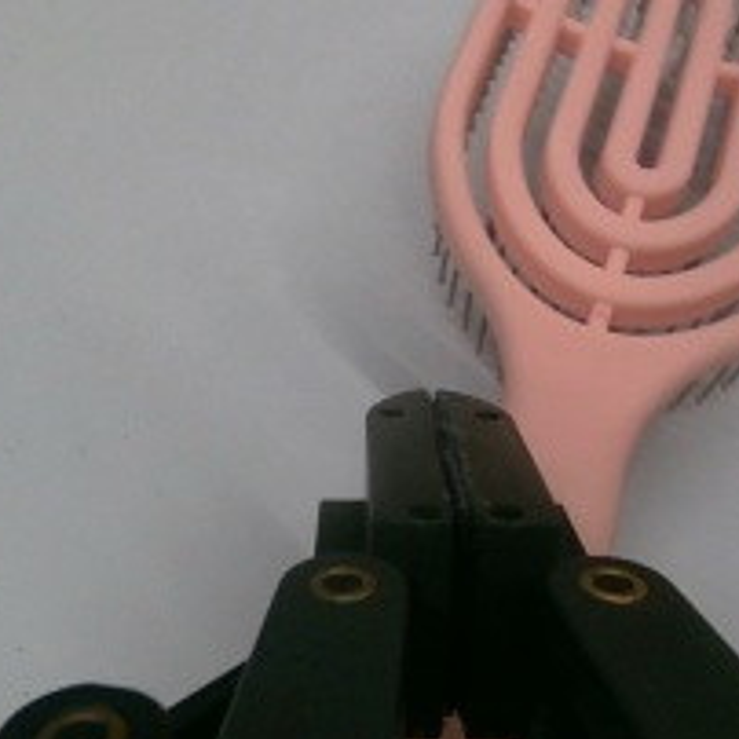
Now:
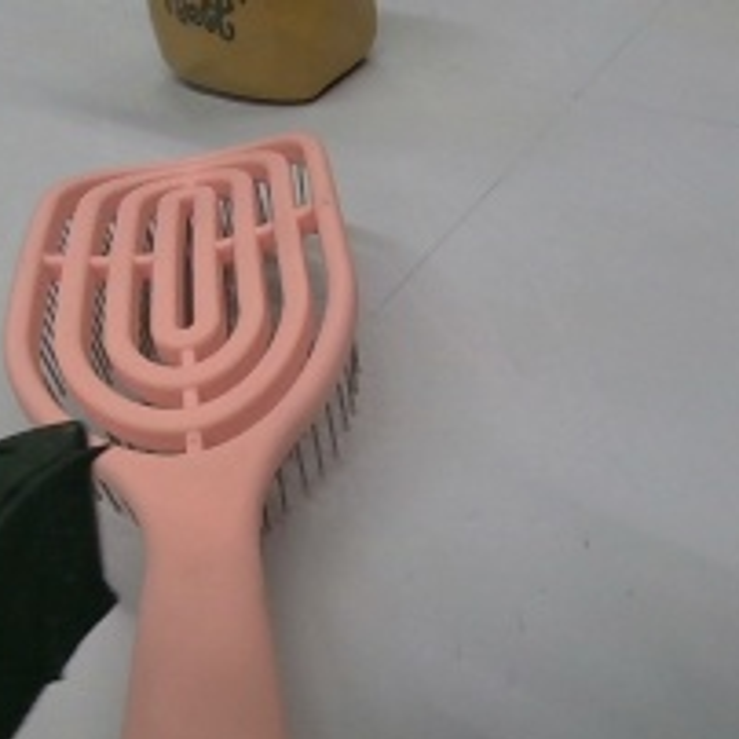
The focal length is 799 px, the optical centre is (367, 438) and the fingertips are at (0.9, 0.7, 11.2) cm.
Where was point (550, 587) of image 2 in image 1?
out of view
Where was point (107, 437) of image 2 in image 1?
[508, 260]
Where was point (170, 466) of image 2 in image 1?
[562, 331]
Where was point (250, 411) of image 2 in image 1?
[684, 311]
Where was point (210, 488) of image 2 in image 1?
[598, 380]
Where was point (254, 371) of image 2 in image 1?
[710, 263]
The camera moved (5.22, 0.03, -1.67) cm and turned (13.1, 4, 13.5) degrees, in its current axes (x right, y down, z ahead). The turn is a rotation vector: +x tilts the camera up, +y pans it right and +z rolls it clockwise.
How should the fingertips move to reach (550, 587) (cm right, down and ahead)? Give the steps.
In image 1: out of view, so can't triangulate
Depth by eye ~ 15.0 cm
Right of the camera = (x - centre x) * depth / focal length = (550 - 367) * 15.0 / 799 = 3.4 cm
Down from the camera = (y - centre y) * depth / focal length = (587 - 438) * 15.0 / 799 = 2.8 cm
Offset = (right, down, depth) - fingertips = (3.4, 2.8, 15.0) - (0.9, 0.7, 11.2) = (2.5, 2.1, 3.8) cm
Between the fingers? no
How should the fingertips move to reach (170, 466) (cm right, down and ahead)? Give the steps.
In image 1: (562, 331)
Lens distortion: small
Corrected for the turn = (562, 331) rotated by (-13.1, -4, -13.5) degrees = (494, 478)
Shift in x = 494 - 170 = 324 px
Pixels from centre = 494 - 367 = 127 px
Depth = (focal length * move right - pixels from centre * move ahead) / shift = (799 * 5.22 - 127 * (-1.67)) / 324 = (4170.78 - (-212.09)) / 324 = 4382.87 / 324 = 13.5 cm
Right of the camera = (x - centre x) * depth / focal length = (170 - 367) * 13.5 / 799 = -3.3 cm
Down from the camera = (y - centre y) * depth / focal length = (466 - 438) * 13.5 / 799 = 0.5 cm
Offset = (right, down, depth) - fingertips = (-3.3, 0.5, 13.5) - (0.9, 0.7, 11.2) = (-4.2, -0.2, 2.3) cm
Between the fingers? no
